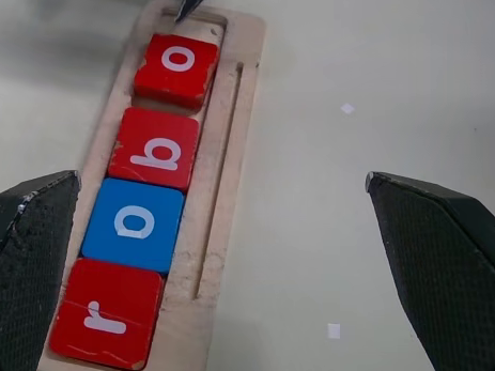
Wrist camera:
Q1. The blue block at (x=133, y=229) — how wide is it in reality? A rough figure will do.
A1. Maybe 3cm.

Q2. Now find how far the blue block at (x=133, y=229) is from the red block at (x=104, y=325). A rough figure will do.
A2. That's roughly 3cm.

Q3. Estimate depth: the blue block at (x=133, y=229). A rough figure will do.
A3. Roughly 15cm.

